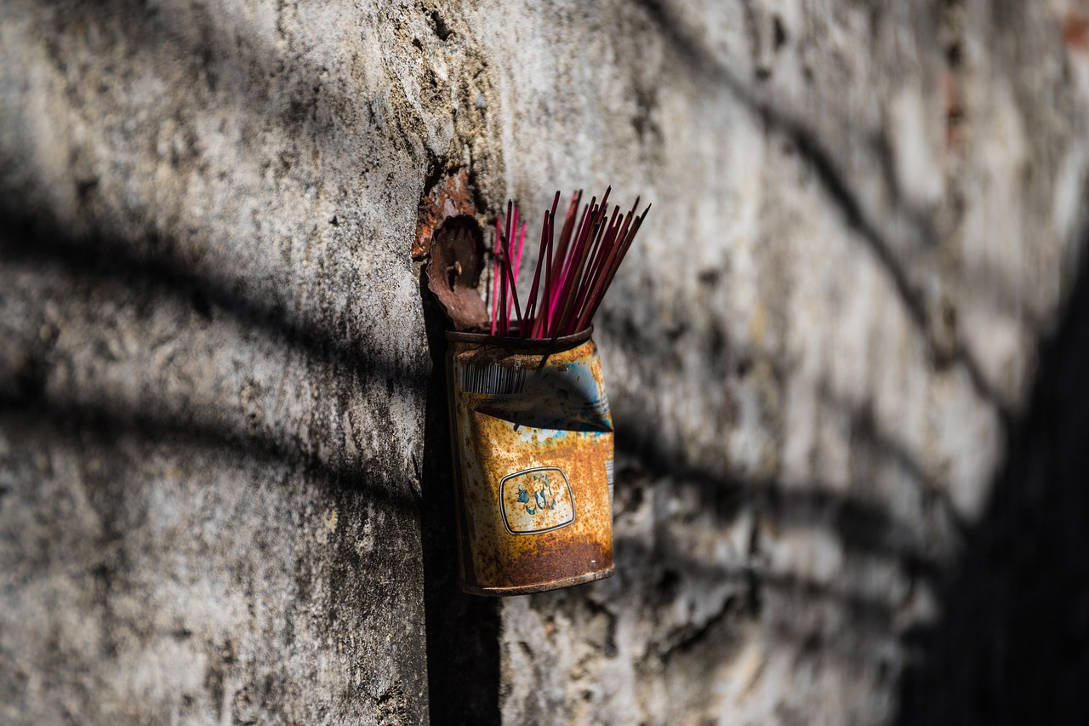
> At what distance from the camera does the barcode on label at pixel (493,380) appear in mm?
478 millimetres.
> Is the dented can rim out past 1000 millimetres from the camera?
No.
> Please report the distance between the lens and the can bottom. Give it in mm.
468 millimetres.
> Distance, the barcode on label at pixel (493,380) to the can label at pixel (536,500) in mm?
57 millimetres.
